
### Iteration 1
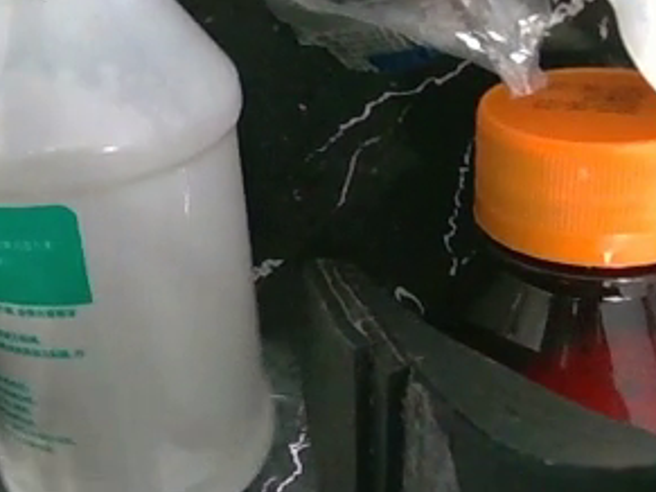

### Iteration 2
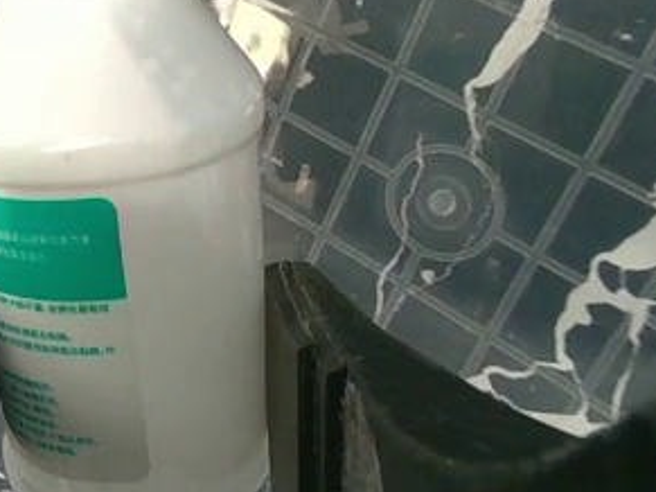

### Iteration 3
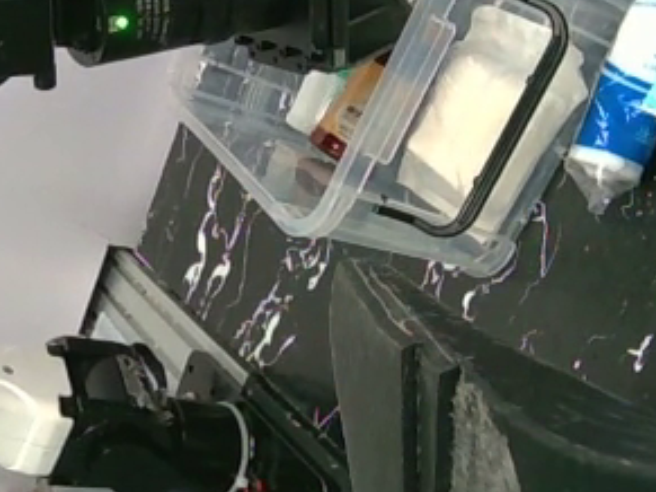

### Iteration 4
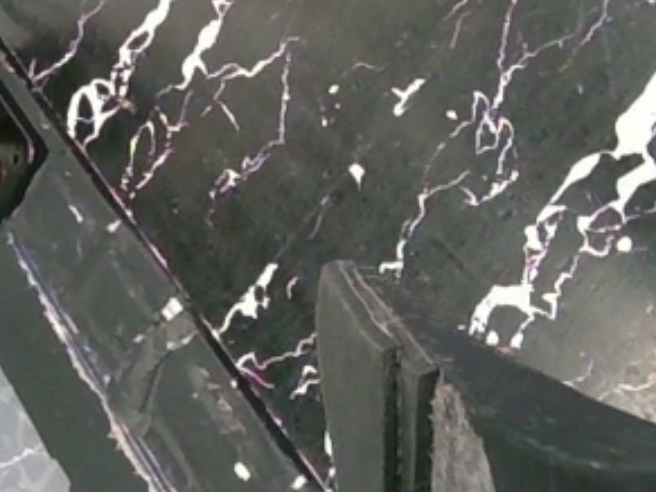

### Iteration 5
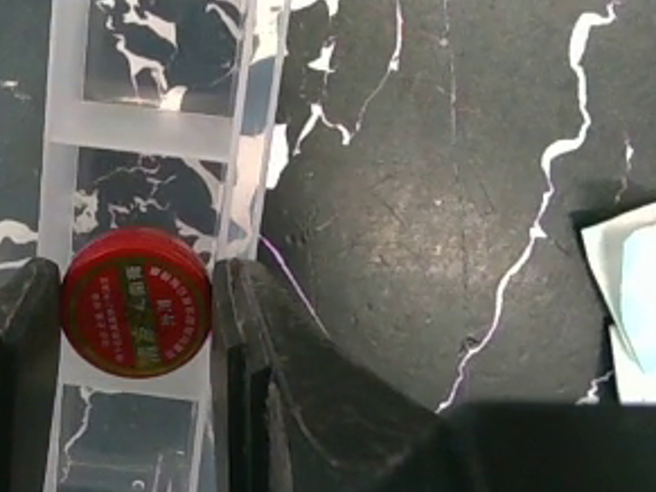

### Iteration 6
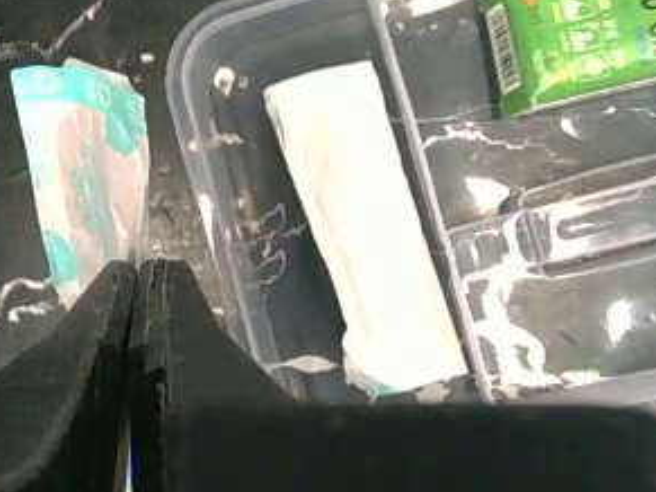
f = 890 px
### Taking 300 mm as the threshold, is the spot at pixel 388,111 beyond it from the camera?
No.

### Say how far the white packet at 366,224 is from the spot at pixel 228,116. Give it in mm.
Approximately 51 mm.

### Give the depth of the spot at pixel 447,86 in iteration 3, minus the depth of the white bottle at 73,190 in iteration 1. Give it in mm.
395 mm.

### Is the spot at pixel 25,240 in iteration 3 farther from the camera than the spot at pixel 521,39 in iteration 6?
Yes.

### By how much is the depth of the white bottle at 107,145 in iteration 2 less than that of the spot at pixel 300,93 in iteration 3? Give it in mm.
460 mm.

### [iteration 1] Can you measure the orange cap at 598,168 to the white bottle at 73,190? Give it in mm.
Approximately 61 mm.

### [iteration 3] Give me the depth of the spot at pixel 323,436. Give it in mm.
Approximately 555 mm.

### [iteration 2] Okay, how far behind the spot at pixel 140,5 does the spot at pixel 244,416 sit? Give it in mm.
Approximately 28 mm.

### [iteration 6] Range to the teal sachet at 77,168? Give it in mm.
Approximately 142 mm.

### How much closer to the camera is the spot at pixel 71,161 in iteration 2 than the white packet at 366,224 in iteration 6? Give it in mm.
136 mm.

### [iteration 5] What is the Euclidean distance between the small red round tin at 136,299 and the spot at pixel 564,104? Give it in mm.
Approximately 90 mm.

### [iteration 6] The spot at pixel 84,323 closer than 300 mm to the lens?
Yes.

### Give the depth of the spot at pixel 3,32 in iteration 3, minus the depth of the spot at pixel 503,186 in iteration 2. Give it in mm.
136 mm.

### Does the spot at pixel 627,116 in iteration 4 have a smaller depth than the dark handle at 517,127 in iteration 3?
Yes.

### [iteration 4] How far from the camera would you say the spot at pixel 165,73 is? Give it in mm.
Approximately 394 mm.

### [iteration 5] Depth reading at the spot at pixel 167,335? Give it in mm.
Approximately 141 mm.

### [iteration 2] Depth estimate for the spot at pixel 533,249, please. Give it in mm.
Approximately 197 mm.

